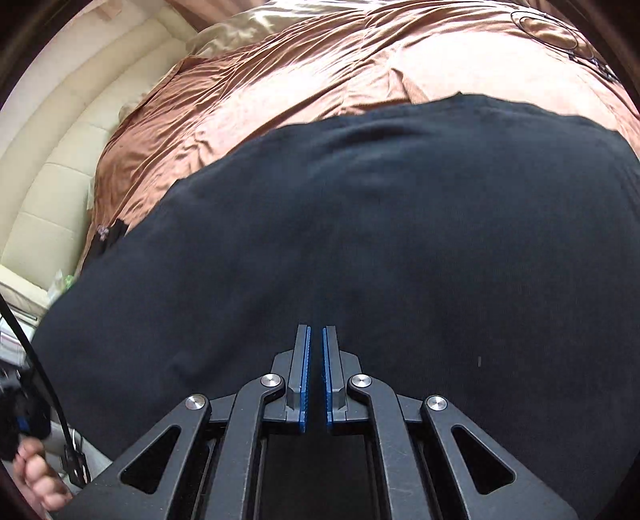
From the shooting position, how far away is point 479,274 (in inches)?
4.37

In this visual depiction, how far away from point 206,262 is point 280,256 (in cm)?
5.6

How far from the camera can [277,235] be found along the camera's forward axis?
0.521 feet

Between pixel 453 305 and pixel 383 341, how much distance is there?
40mm

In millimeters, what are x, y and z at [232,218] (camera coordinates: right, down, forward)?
(-63, -37, 176)

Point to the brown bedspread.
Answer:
(280, 80)

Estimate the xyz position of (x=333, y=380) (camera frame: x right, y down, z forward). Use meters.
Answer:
(0.005, 0.037, 0.078)

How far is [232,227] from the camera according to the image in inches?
6.75

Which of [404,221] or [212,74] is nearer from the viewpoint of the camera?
[404,221]

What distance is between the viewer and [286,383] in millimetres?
79

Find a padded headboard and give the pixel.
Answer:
(52, 168)

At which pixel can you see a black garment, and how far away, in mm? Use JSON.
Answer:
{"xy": [360, 240], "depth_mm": 142}

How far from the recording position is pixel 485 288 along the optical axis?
4.26 inches

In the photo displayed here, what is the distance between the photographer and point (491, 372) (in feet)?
0.313

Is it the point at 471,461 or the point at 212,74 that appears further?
the point at 212,74

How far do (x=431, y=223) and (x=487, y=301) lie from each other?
52 mm

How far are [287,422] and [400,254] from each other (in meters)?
0.101

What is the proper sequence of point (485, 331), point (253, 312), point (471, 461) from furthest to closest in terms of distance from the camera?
1. point (253, 312)
2. point (485, 331)
3. point (471, 461)

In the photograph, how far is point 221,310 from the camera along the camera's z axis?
0.149 m

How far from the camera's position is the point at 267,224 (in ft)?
0.541
